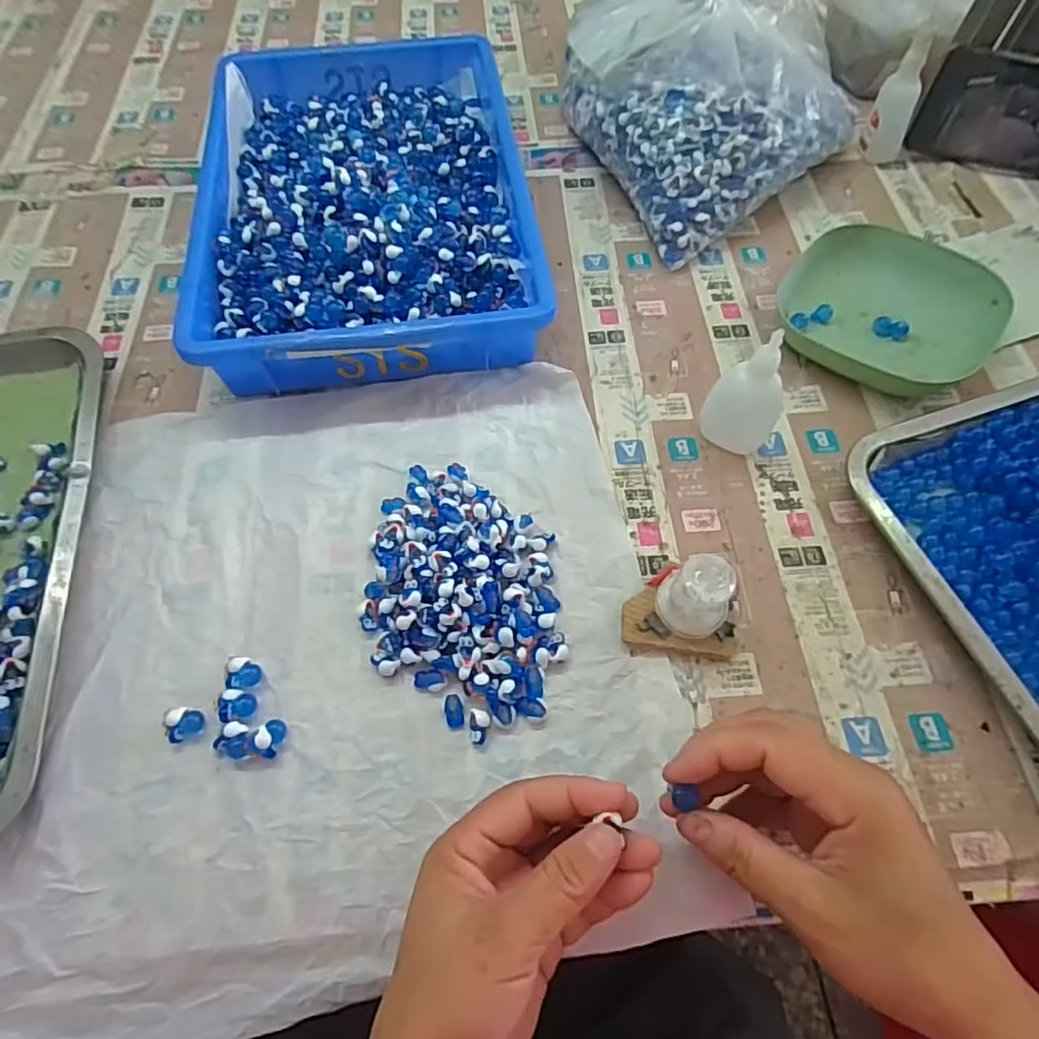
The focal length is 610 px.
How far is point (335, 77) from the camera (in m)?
0.460
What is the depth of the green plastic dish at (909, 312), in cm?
45.0
